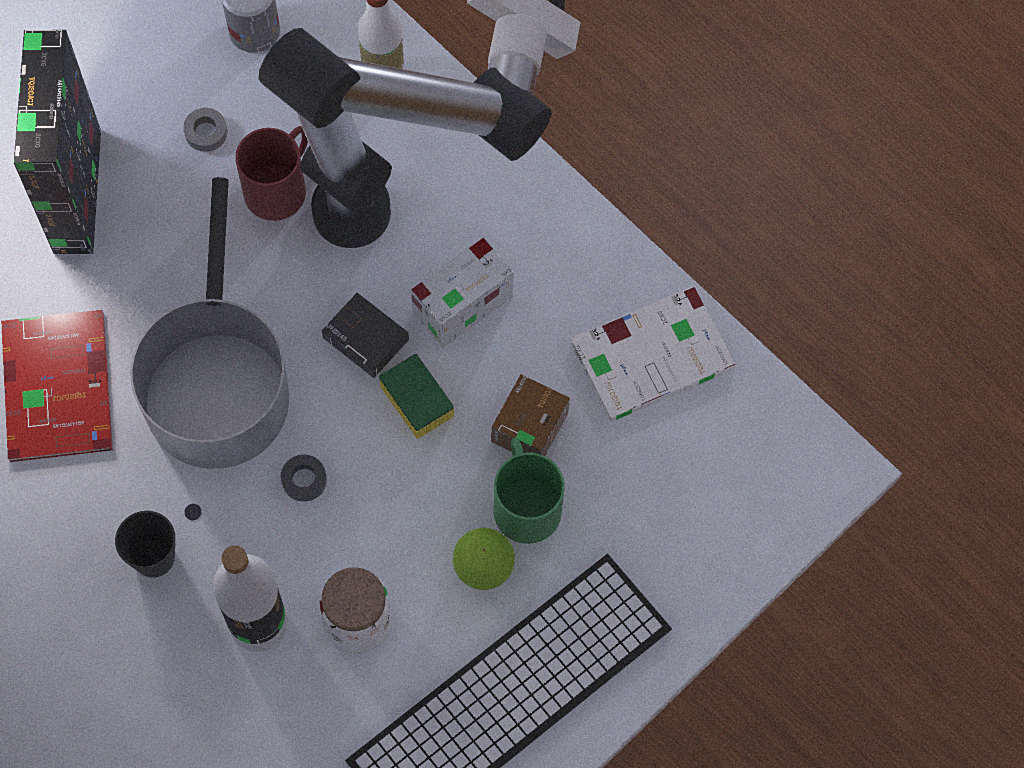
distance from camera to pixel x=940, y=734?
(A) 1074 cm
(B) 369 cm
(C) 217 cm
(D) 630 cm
B
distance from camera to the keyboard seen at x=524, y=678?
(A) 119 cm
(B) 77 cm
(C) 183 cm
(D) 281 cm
D
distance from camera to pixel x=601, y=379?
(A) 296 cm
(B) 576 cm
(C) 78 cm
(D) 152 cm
A
